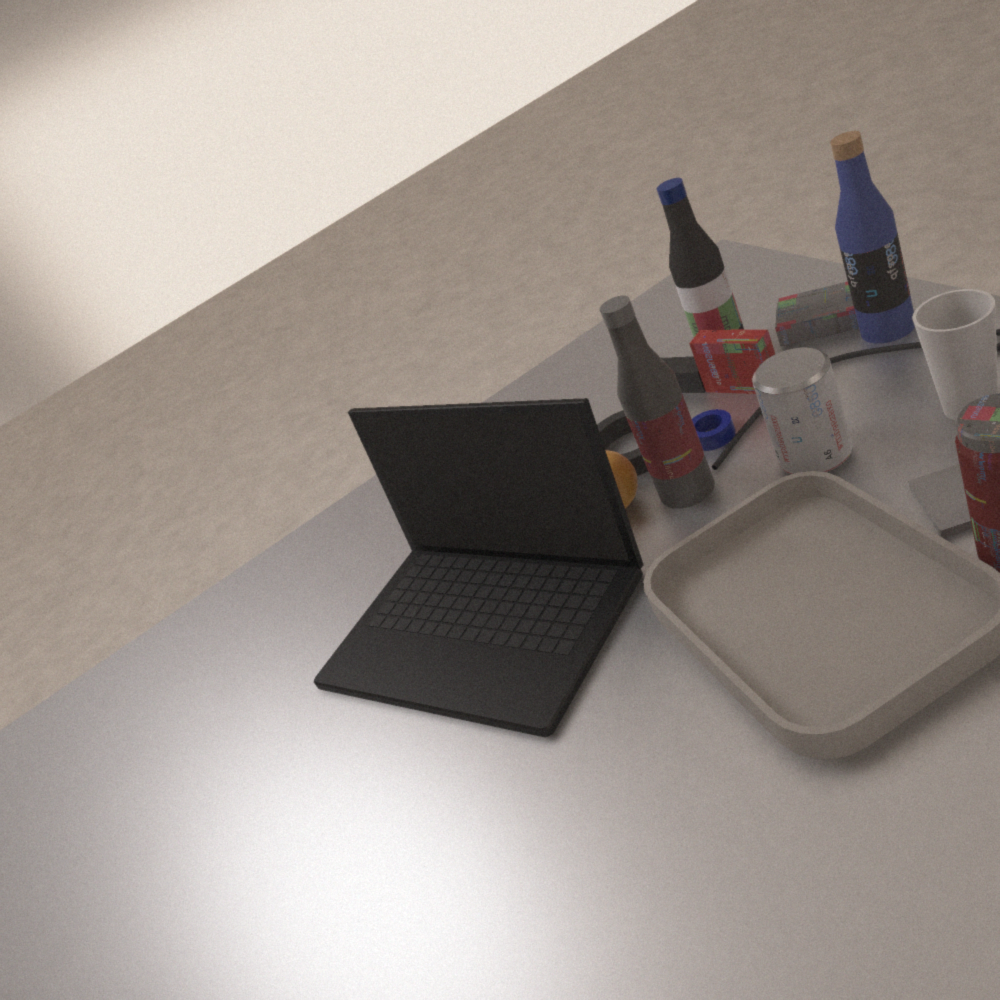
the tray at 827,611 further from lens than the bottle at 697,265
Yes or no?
No.
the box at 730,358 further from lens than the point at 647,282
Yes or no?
No.
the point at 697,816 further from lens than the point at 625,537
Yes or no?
No.
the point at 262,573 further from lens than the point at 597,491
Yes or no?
Yes.
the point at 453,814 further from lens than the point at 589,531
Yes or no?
No.
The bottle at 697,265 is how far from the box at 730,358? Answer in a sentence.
The distance separating the box at 730,358 and the bottle at 697,265 is roughly 11.3 cm.
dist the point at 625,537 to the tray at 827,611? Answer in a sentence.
Measured point to point, the point at 625,537 and the tray at 827,611 are 20.3 cm apart.
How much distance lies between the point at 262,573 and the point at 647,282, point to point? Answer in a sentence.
distance from the point at 262,573 to the point at 647,282 is roughly 217.7 cm
